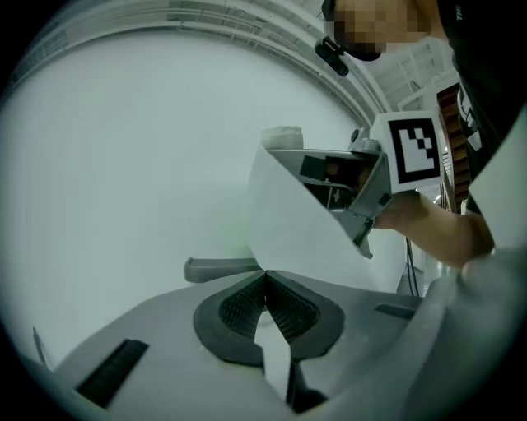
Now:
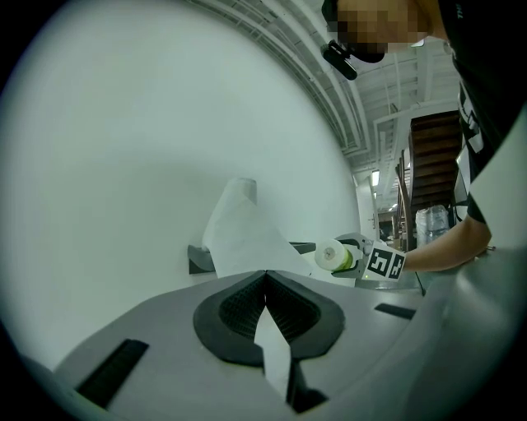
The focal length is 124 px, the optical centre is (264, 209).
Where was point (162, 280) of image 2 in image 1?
[166, 287]
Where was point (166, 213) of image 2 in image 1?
[169, 229]
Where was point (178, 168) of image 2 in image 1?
[178, 190]
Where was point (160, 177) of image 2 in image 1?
[164, 199]
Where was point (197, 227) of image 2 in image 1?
[196, 241]
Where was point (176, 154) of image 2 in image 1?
[176, 177]
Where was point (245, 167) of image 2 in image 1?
[247, 178]
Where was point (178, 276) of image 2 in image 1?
[179, 285]
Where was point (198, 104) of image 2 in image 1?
[195, 126]
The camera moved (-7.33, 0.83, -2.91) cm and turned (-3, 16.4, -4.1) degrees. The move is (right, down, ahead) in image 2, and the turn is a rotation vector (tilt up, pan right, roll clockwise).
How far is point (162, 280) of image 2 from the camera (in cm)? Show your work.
Same point in image 1: (166, 287)
Lens distortion: too large to triangulate
Depth ≈ 15.1 cm
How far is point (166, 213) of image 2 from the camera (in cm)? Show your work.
Same point in image 1: (169, 229)
Lens distortion: too large to triangulate
Depth ≈ 17.4 cm
